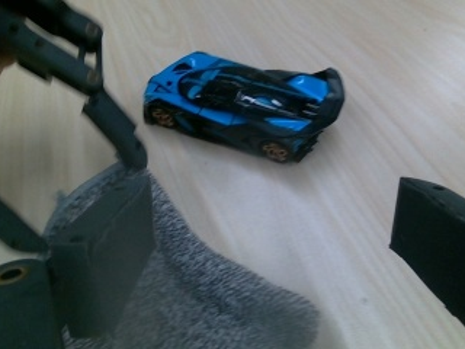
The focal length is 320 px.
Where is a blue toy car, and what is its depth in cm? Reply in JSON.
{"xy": [246, 102], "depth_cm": 21.0}
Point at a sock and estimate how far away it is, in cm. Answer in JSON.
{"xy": [185, 290], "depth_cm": 14.6}
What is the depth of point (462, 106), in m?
0.23
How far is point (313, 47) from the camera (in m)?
0.29
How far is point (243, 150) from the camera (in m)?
0.23
